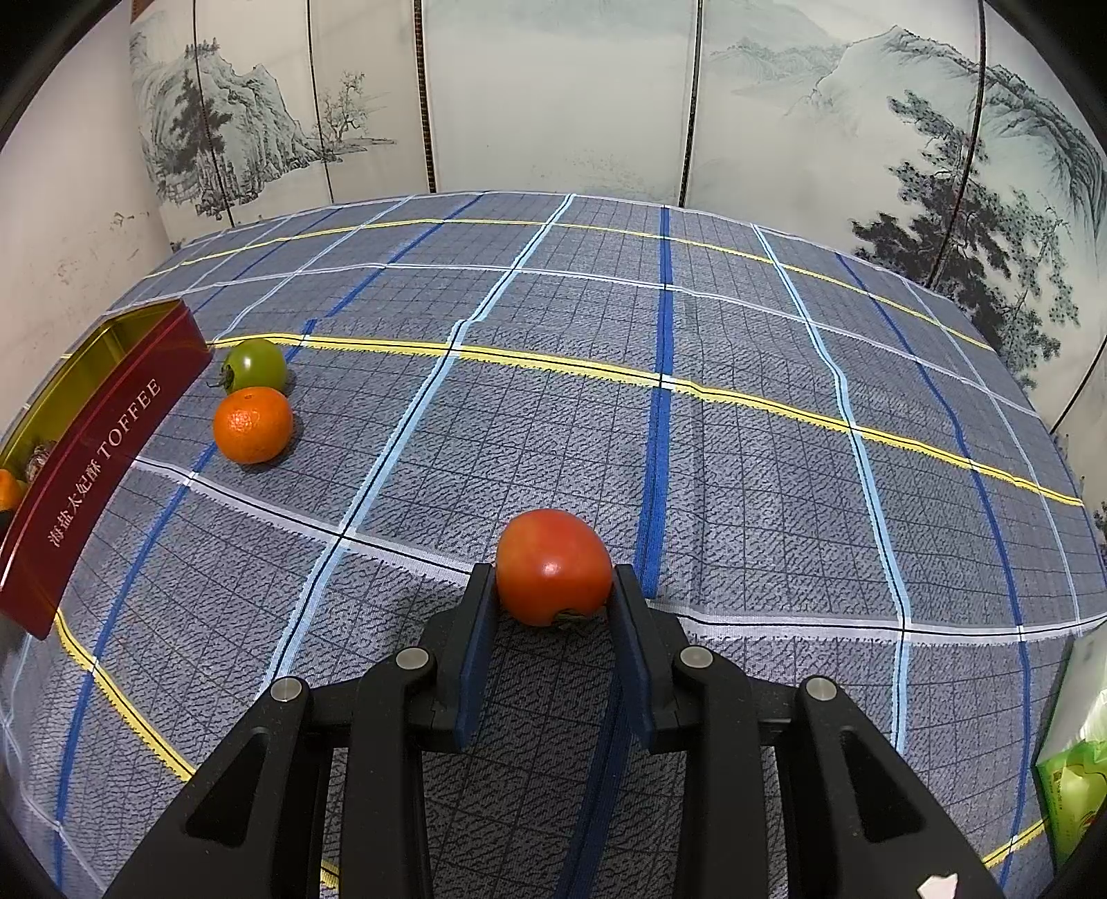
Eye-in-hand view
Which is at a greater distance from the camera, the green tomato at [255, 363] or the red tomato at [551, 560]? the green tomato
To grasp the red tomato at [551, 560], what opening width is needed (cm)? 3.0 cm
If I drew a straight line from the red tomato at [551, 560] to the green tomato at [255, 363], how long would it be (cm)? 17.1 cm
